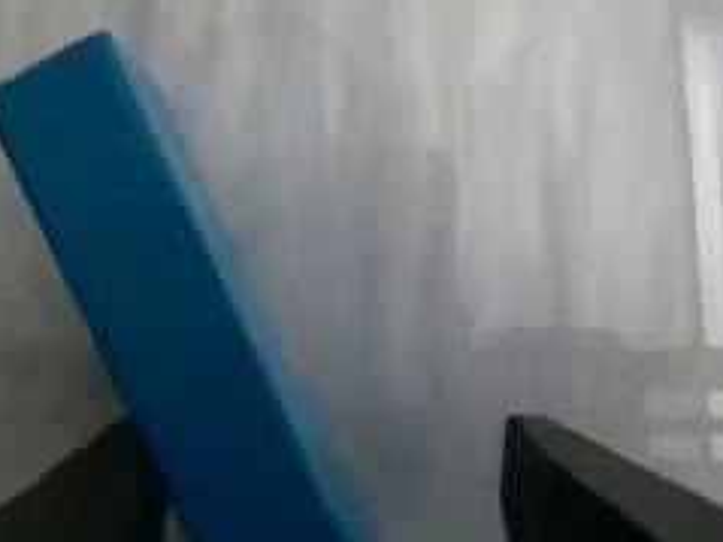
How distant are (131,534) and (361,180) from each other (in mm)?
51

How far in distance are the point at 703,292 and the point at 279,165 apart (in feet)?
0.167

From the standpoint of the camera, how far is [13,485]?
0.115 m

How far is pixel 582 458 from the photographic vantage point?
9.5 centimetres

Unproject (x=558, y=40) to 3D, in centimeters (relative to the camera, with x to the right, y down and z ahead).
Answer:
(2.2, -2.6, 11.8)

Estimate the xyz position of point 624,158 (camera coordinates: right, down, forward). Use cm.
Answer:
(3.0, -1.3, 11.9)

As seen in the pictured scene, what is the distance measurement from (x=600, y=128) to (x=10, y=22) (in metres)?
0.070

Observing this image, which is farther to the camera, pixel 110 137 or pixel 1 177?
pixel 1 177

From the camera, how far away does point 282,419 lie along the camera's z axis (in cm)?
9.4

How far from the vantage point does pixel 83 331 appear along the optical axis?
11.5 centimetres

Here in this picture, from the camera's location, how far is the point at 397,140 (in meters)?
0.117

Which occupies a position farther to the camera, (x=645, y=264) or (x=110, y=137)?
(x=645, y=264)

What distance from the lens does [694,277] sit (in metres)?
0.119

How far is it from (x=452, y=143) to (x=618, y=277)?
25 millimetres

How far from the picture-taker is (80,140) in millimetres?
90

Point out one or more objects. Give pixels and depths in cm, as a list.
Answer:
- long blue block [186,352]: 9.1 cm

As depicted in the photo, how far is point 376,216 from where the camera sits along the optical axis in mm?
117
